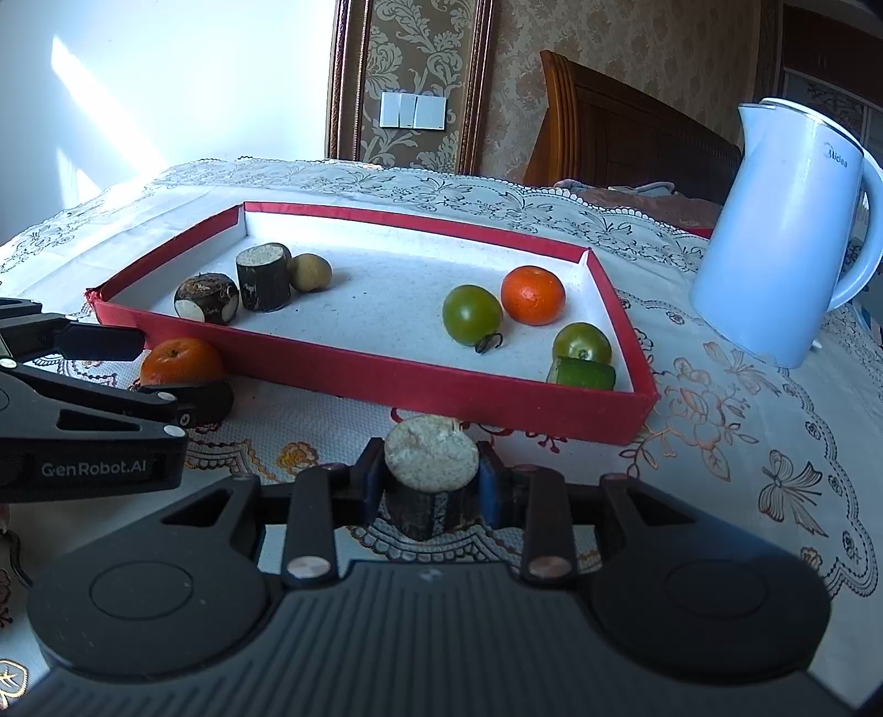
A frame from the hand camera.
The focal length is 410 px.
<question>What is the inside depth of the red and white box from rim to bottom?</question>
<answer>About 3.2 cm.</answer>
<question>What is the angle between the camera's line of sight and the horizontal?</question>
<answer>About 37°.</answer>
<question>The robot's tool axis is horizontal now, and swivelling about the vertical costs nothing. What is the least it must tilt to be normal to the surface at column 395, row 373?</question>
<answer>About 10°.</answer>
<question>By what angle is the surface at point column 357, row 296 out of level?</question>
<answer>About 1°.</answer>
